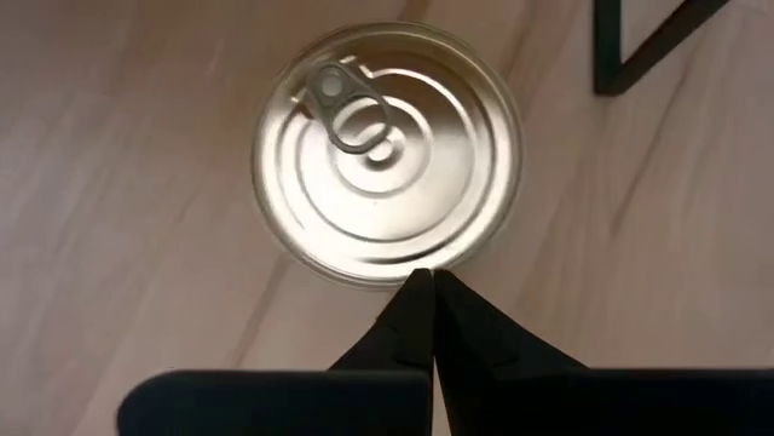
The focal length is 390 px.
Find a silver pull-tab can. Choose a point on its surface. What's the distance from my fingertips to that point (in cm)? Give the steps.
Where the fingertips would meet: pixel (426, 291), depth ≈ 11.0 cm
Silver pull-tab can: pixel (388, 149), depth ≈ 12.9 cm
Ahead = object depth - fingertip depth = 12.9 - 11.0 = 1.9 cm
Right of the fingertips ≈ -1.1 cm
Down from the fingertips ≈ -4.3 cm
Straight-line distance = sqrt(ahead^2 + right^2 + down^2) = sqrt(1.9^2 + (-1.1)^2 + (-4.3)^2) = 4.8 cm
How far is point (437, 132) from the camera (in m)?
0.130
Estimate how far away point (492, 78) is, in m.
0.130
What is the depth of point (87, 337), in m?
0.165
